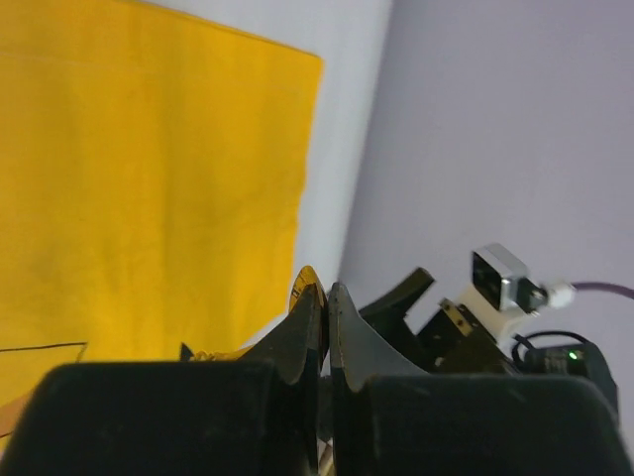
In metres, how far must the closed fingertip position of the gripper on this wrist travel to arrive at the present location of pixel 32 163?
0.199

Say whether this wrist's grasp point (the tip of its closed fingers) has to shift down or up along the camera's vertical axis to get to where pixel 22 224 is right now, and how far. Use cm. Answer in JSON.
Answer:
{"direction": "up", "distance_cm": 2.8}

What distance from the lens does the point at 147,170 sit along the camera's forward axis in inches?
11.79

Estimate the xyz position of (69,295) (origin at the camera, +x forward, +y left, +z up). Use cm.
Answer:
(27.5, 18.1, -4.0)

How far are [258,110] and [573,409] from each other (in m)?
0.403

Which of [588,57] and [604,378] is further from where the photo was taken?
[588,57]

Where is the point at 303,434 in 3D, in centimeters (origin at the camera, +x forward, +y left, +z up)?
(5.9, 0.3, -3.0)

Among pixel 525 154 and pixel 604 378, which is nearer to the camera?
pixel 604 378

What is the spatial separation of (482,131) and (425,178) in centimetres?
13.0

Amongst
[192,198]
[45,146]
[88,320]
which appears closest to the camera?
[45,146]

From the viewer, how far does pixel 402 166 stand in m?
0.750

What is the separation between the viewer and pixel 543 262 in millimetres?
678

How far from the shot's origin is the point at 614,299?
63.5 cm

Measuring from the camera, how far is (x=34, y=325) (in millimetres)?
260

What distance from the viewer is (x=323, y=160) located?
1.879 feet

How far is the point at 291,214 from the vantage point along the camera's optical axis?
53.7cm

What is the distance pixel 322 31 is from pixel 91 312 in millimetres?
387

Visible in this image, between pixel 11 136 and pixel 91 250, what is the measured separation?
0.306ft

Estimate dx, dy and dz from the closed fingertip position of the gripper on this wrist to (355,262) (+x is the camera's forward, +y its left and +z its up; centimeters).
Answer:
(72.2, -7.3, -3.4)

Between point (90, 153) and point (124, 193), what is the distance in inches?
1.61

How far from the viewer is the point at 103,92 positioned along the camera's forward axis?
0.250 metres

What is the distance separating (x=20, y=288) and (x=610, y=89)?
742mm

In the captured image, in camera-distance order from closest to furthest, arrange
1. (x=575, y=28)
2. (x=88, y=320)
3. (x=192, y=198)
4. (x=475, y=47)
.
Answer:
1. (x=88, y=320)
2. (x=192, y=198)
3. (x=575, y=28)
4. (x=475, y=47)

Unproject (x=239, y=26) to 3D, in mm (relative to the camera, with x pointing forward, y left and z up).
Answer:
(337, 73, 186)

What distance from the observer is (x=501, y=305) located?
12.05 inches

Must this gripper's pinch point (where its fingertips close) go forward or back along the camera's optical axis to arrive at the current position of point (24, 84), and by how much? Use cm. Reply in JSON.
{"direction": "forward", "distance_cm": 6.1}

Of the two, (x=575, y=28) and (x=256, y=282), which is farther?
(x=575, y=28)
